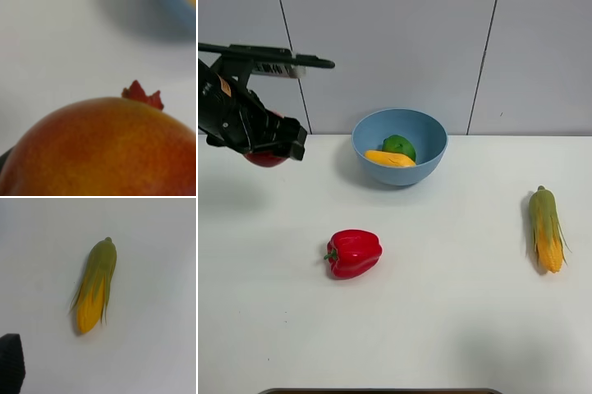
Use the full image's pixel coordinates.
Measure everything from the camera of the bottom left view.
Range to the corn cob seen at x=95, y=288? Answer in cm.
That's 41.5 cm.

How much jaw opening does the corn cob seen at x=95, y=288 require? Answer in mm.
Close to 47 mm.

